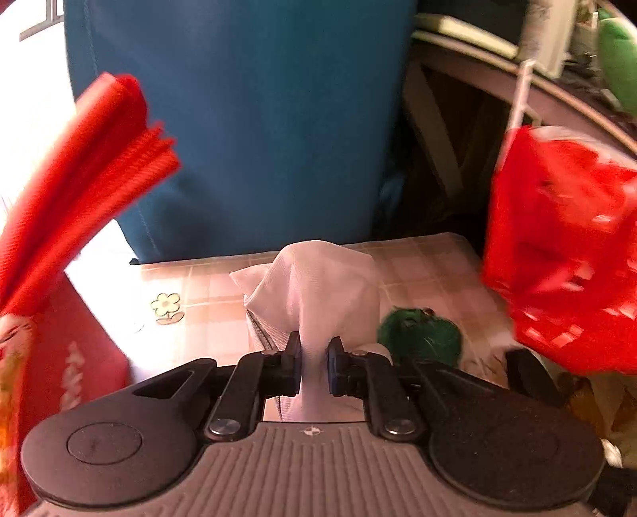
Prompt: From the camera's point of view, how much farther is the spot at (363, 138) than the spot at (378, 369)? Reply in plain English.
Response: Approximately 14.9 centimetres.

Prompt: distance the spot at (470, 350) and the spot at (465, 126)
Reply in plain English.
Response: approx 39.3 centimetres

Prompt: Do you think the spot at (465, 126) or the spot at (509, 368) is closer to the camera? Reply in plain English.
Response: The closer one is the spot at (509, 368).

